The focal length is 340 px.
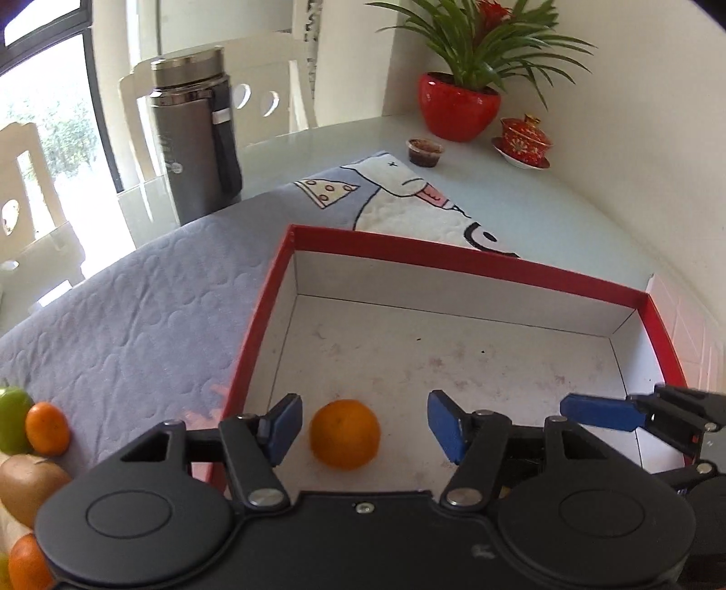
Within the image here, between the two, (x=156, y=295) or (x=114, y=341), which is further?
(x=156, y=295)

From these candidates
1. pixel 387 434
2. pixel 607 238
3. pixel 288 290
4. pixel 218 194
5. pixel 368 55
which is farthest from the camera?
pixel 368 55

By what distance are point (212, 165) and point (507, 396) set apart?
32.1cm

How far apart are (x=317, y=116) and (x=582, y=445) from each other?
0.87m

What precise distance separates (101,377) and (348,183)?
0.30 m

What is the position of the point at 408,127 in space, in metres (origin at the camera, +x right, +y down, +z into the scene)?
(0.084, -0.356, 0.559)

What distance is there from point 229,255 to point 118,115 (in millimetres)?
1571

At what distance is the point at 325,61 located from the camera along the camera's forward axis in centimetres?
61.1

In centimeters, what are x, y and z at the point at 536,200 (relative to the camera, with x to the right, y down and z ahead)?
(26.9, -18.2, 45.5)

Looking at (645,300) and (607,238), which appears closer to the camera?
(645,300)

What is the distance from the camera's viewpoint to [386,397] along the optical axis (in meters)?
0.21

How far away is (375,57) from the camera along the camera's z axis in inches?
20.18

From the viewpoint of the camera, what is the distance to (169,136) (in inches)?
9.36

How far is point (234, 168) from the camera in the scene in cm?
29.4

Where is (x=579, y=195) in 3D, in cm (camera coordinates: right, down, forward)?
(40.6, -22.9, 51.1)

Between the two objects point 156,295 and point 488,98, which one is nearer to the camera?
point 156,295

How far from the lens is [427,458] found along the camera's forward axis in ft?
0.63

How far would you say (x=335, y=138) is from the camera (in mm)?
490

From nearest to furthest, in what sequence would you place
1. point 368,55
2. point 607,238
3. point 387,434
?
point 387,434 < point 607,238 < point 368,55

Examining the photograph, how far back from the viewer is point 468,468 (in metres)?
0.07

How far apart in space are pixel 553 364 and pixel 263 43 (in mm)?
671

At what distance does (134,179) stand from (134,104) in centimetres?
135.4

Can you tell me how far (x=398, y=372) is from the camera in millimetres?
225
